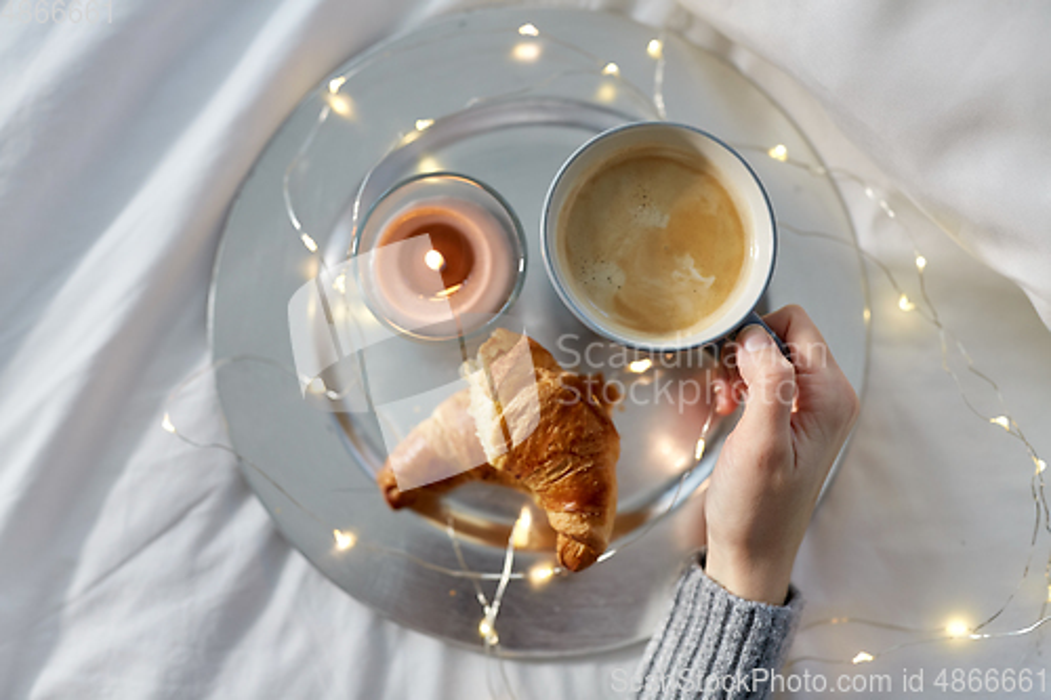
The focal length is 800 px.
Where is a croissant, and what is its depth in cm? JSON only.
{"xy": [524, 442], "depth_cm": 36.3}
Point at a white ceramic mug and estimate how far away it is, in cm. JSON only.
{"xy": [734, 188], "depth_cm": 37.4}
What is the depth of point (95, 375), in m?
0.415
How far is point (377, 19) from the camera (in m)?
0.419
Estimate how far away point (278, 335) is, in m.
0.403
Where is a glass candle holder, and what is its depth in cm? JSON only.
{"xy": [440, 257], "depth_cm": 38.3}
